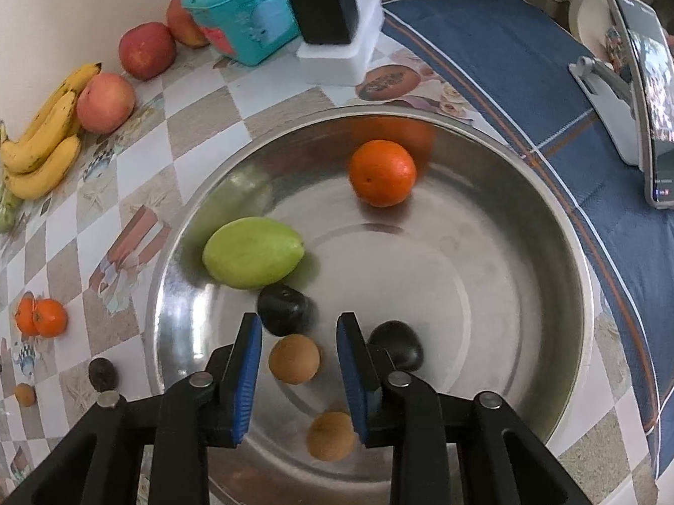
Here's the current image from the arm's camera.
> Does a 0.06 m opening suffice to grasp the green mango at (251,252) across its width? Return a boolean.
True
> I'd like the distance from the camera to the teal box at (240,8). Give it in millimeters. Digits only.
193
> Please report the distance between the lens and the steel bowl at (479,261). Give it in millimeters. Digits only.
146
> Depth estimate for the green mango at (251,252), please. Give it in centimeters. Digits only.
15.2
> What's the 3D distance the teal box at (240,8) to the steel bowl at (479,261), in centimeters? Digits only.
25.2
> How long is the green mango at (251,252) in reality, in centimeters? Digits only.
5.3
